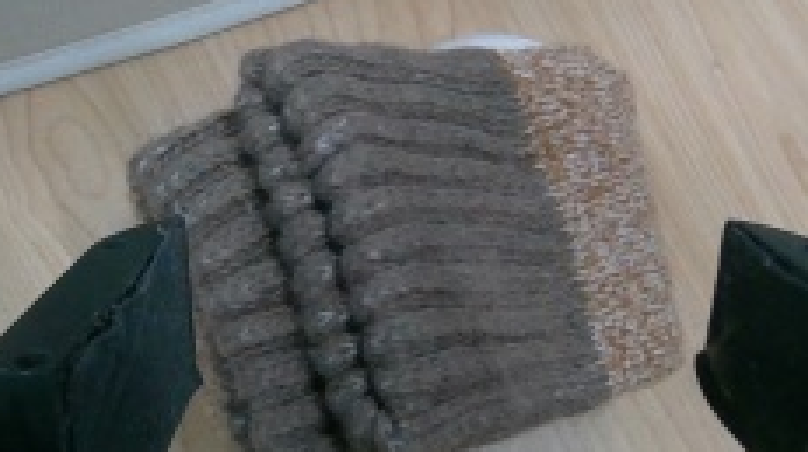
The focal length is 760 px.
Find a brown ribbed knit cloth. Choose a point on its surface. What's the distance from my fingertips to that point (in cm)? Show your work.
Where the fingertips would meet: pixel (447, 261), depth ≈ 11.2 cm
Brown ribbed knit cloth: pixel (407, 194), depth ≈ 14.5 cm
Forward = object depth − fingertip depth = 14.5 − 11.2 = 3.3 cm
Right of the fingertips ≈ -0.5 cm
Down from the fingertips ≈ -1.1 cm
Total distance = √(forward² + right² + down²) = √(3.3² + (-0.5)² + (-1.1)²) = 3.5 cm
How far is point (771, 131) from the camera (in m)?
0.276
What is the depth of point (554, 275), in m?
0.170
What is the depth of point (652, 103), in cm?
26.6
